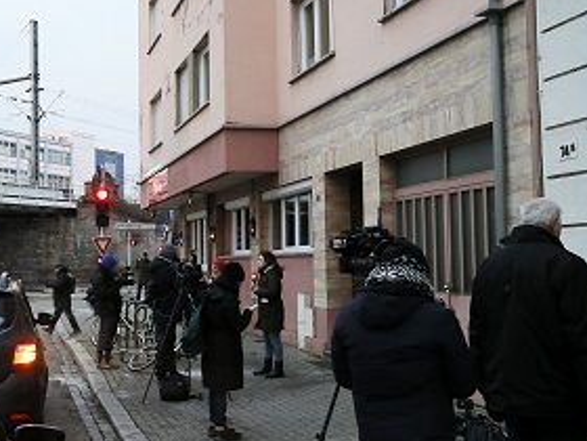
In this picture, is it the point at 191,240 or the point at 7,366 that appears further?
the point at 191,240

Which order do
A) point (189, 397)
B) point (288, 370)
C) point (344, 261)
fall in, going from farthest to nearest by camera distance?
point (288, 370), point (189, 397), point (344, 261)

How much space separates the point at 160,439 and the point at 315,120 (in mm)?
7482

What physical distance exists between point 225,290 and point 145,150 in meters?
21.6

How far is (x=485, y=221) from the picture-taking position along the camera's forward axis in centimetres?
1055

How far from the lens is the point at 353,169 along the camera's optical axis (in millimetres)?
14310

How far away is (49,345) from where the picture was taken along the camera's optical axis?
63.0ft

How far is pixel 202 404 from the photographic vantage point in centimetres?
1075

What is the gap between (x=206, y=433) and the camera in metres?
8.97

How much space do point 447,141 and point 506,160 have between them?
177cm

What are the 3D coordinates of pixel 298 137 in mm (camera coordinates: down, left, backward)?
(-1334, -69, -16109)

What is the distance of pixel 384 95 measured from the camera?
12.5 m

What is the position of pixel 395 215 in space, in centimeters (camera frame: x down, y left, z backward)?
(-7, -122, -1259)

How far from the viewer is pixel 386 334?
13.8 feet

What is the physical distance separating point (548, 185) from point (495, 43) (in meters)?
1.60

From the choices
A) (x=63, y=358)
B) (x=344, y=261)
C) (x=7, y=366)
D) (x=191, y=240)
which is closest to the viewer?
(x=344, y=261)

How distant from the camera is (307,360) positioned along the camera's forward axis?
573 inches

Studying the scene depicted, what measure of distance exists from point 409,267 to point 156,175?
22470 millimetres

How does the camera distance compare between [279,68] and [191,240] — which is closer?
[279,68]

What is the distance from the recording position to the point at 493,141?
975 cm

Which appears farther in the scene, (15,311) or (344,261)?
(15,311)

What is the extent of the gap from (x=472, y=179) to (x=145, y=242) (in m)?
40.9

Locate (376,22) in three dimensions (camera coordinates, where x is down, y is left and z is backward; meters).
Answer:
(-2.50, -1.02, -12.70)
